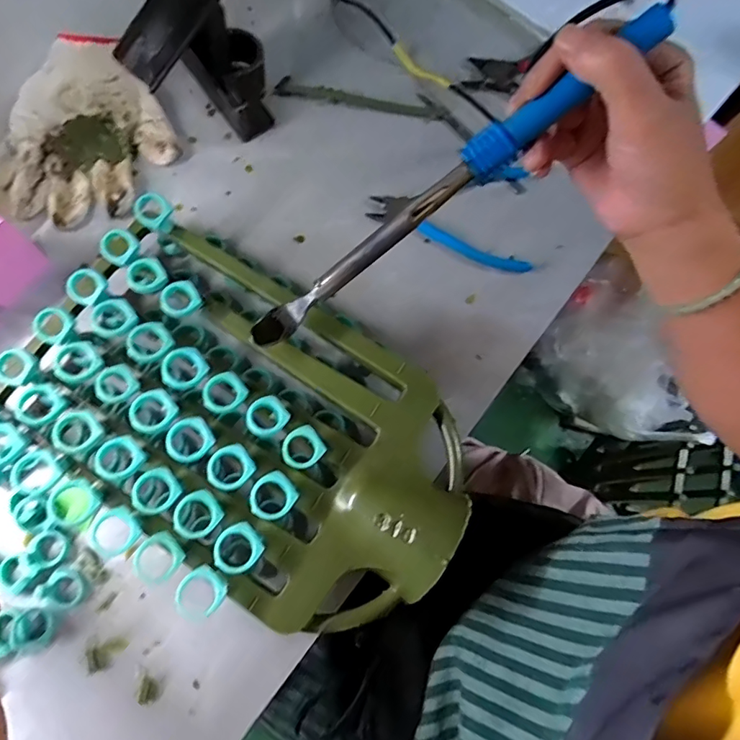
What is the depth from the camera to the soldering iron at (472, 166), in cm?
30.1
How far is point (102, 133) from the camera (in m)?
0.441
